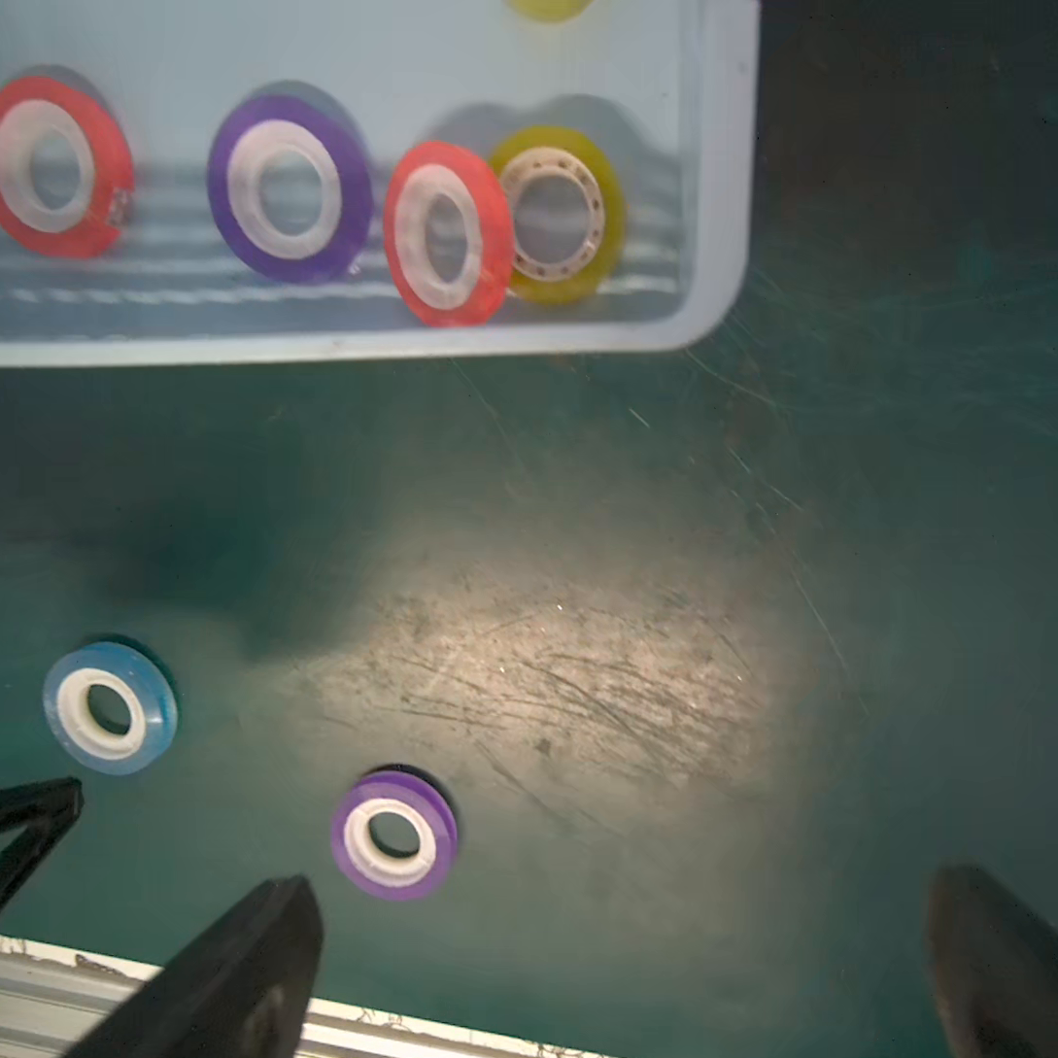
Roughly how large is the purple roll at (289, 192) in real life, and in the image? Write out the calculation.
Actual span ~ 5.8 cm
Edges: (214, 144), (365, 240)
Span in the image = sqrt((365 - 214)**2 + (240 - 144)**2) = 179 px
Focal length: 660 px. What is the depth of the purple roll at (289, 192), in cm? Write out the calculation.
Depth = focal length * actual span / span in the image = 660 * 5.8 / 179 = 21.4 cm
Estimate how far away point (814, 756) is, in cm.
25.6
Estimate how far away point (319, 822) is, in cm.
28.5
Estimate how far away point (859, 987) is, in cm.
27.8
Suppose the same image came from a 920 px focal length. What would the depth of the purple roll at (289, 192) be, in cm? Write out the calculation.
Depth = focal length * actual span / span in the image = 920 * 5.8 / 179 = 29.8 cm
